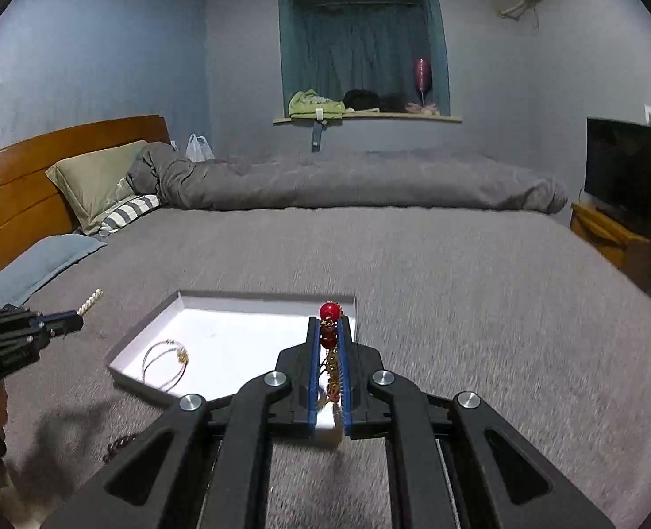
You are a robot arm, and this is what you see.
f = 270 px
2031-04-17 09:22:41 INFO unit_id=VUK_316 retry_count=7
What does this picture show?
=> A robot gripper holds beaded jewellery over a shallow white-bottomed tray on a bed with a grey cover, in a room with a curtained window and a screen.
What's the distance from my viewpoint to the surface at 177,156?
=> approximately 1077 mm
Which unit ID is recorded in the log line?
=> VUK_316
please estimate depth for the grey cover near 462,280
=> approximately 414 mm
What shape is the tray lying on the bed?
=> It is rectangular.
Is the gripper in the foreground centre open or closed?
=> Closed on a beaded item
